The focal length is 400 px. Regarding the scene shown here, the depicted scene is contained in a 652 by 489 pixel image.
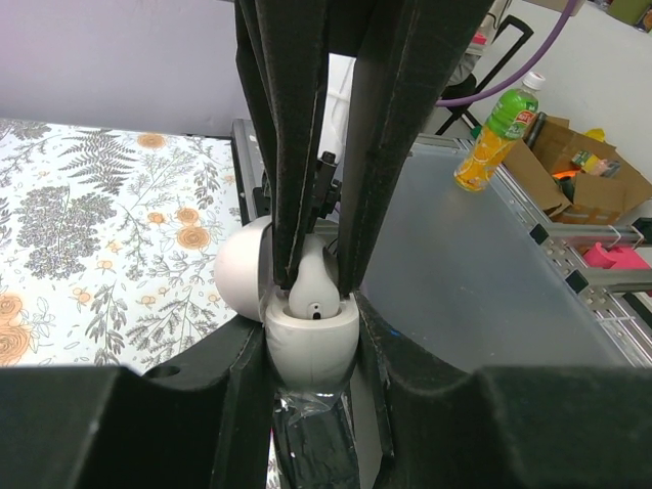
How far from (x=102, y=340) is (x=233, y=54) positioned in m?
0.47

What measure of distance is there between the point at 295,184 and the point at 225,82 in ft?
2.09

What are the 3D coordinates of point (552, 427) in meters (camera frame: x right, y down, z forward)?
(0.018, 0.014, 0.031)

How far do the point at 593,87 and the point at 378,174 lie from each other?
8.459 feet

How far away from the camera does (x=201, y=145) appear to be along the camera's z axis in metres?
0.64

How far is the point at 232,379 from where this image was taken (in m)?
0.07

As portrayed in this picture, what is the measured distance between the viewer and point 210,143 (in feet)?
2.14

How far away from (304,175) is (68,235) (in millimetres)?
466

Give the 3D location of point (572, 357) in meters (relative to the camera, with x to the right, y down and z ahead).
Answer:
(0.332, 0.152, 0.541)

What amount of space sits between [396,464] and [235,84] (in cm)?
68.7

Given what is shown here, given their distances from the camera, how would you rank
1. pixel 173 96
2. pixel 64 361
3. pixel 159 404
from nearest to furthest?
1. pixel 159 404
2. pixel 64 361
3. pixel 173 96

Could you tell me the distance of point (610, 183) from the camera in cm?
193.2

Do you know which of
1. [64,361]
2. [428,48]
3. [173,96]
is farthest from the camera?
[173,96]

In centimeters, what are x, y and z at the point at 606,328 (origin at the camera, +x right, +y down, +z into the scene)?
(42.2, 12.7, 60.4)

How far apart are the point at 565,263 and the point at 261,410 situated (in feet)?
2.40

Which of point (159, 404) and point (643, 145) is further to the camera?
point (643, 145)

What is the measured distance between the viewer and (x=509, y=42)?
176.2 cm

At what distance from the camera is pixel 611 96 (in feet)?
6.70

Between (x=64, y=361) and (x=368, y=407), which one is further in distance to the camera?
(x=64, y=361)

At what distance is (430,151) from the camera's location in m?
0.84

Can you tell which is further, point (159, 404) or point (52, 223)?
point (52, 223)

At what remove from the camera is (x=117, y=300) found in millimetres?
413

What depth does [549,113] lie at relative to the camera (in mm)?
2324
